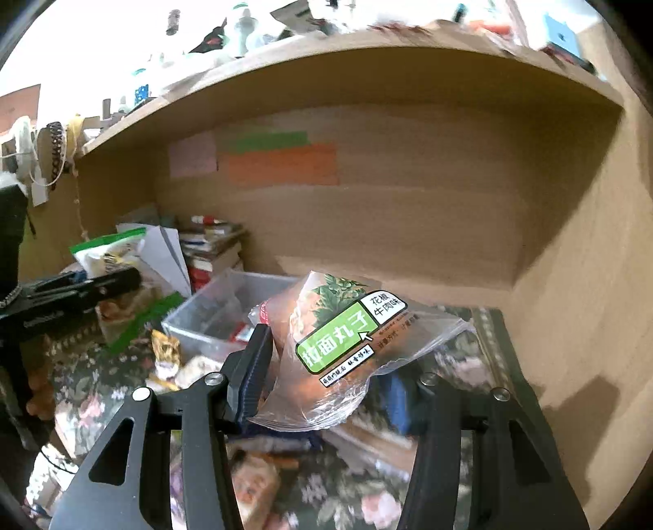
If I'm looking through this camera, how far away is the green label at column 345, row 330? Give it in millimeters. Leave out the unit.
92
